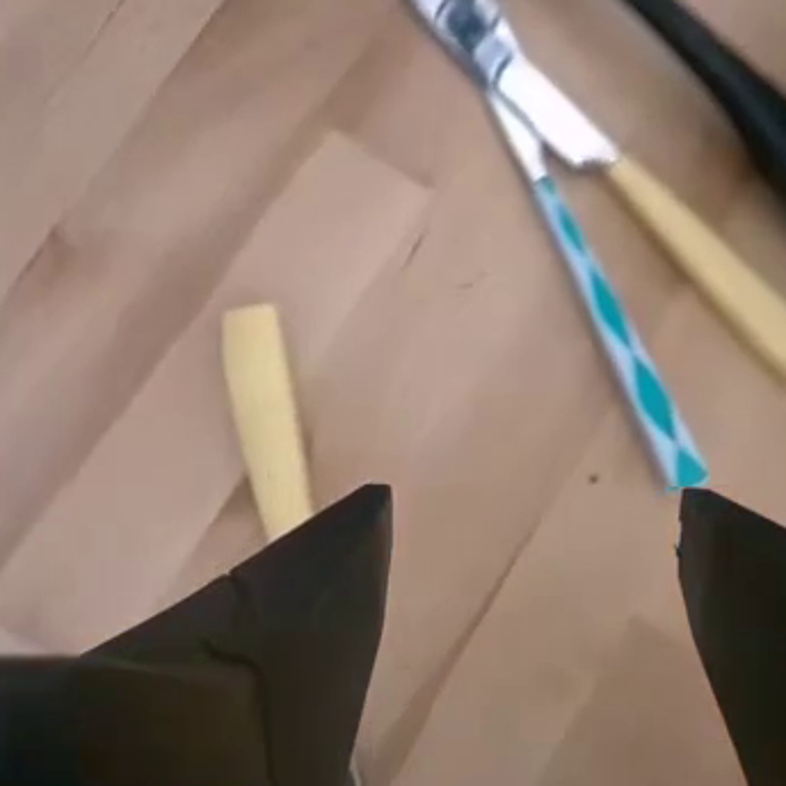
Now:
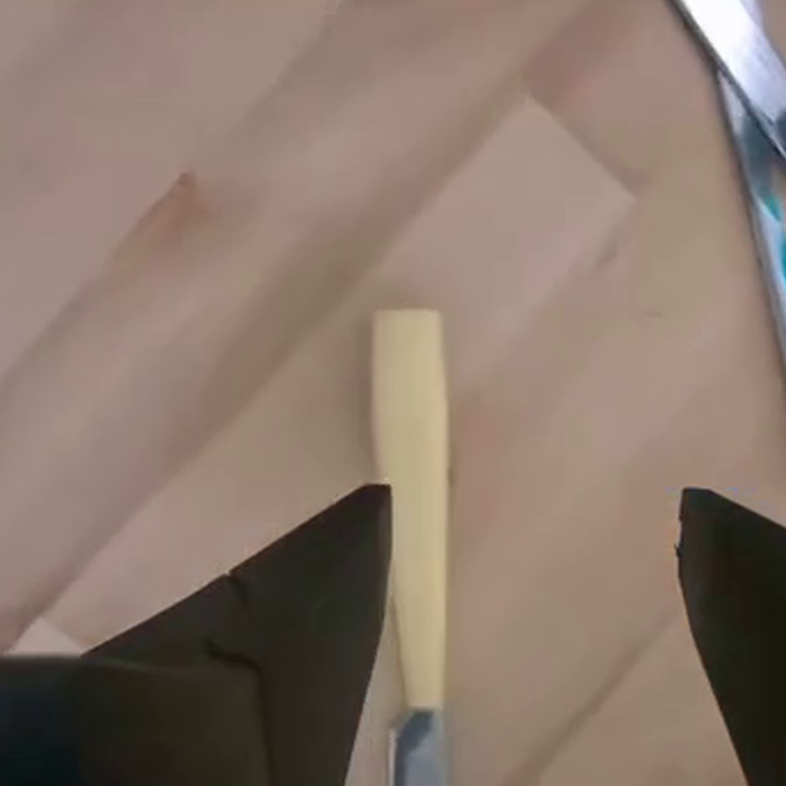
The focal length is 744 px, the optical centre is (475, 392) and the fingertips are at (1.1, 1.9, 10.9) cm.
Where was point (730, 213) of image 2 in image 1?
[513, 194]
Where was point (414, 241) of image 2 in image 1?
[250, 253]
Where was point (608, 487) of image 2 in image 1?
[453, 433]
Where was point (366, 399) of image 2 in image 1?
[226, 386]
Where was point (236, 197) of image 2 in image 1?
[96, 242]
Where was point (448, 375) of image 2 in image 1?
[291, 355]
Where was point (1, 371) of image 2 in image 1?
out of view
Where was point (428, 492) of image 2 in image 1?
[284, 453]
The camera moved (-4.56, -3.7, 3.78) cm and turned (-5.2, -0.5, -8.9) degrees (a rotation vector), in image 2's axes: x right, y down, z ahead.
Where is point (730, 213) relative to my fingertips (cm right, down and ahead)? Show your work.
In image 1: (513, 194)
Lens distortion: small
Without the rotation = (513, 194) rotated by (5.2, 0.5, 8.9) degrees = (557, 129)
Shift in x = 557 - 730 = -173 px
Pixels from centre = 557 - 475 = 82 px
Depth = (focal length * move right - pixels from centre * move ahead) / shift = (744 * (-4.56) - 82 * 3.78) / (-173) = (-3392.64 - 309.96) / (-173) = -3702.6 / (-173) = 21.4 cm
Right of the camera = (x - centre x) * depth / focal length = (730 - 475) * 21.4 / 744 = 7.3 cm
Down from the camera = (y - centre y) * depth / focal length = (213 - 392) * 21.4 / 744 = -5.1 cm
From the fingertips = (right, down, depth) - fingertips = (7.3, -5.1, 21.4) - (1.1, 1.9, 10.9) = (6.2, -7.0, 10.5) cm
Between the fingers? no
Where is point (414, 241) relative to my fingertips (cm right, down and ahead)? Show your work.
In image 1: (250, 253)
Lens distortion: small
Without the rotation = (250, 253) rotated by (5.2, 0.5, 8.9) degrees = (282, 149)
Shift in x = 282 - 414 = -132 px
Pixels from centre = 282 - 475 = -193 px
Depth = (focal length * move right - pixels from centre * move ahead) / shift = (744 * (-4.56) - (-193) * 3.78) / (-132) = (-3392.64 - (-729.54)) / (-132) = -2663.1 / (-132) = 20.2 cm
Right of the camera = (x - centre x) * depth / focal length = (414 - 475) * 20.2 / 744 = -1.7 cm
Down from the camera = (y - centre y) * depth / focal length = (241 - 392) * 20.2 / 744 = -4.1 cm
From the fingertips = (right, down, depth) - fingertips = (-1.7, -4.1, 20.2) - (1.1, 1.9, 10.9) = (-2.8, -6.0, 9.3) cm
Between the fingers? no
